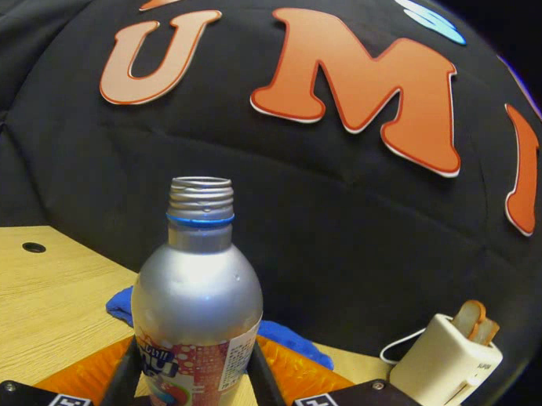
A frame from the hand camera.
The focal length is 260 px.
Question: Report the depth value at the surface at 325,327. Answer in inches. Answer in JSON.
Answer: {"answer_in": 16.7}

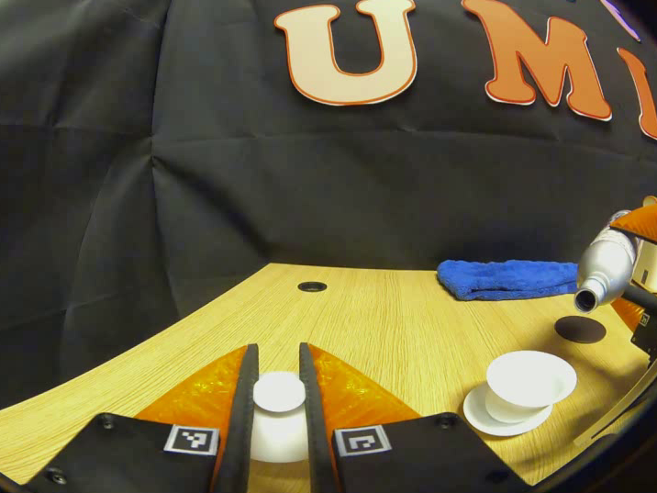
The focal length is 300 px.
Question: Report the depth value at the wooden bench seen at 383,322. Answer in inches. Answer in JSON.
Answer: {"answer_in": 16.5}

